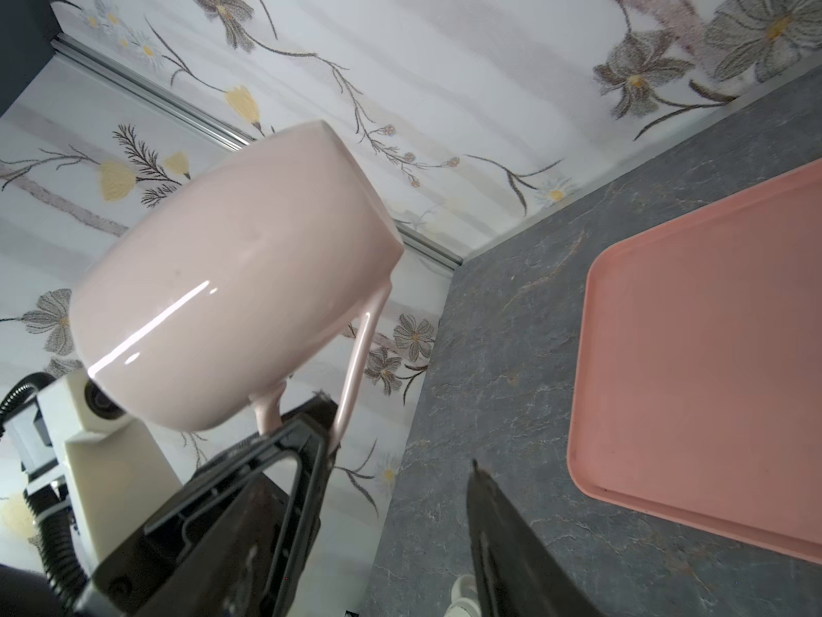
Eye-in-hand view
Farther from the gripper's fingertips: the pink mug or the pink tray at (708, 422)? the pink tray
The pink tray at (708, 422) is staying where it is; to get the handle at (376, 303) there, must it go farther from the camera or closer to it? farther
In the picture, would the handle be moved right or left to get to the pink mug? left
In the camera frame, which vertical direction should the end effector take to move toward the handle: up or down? up
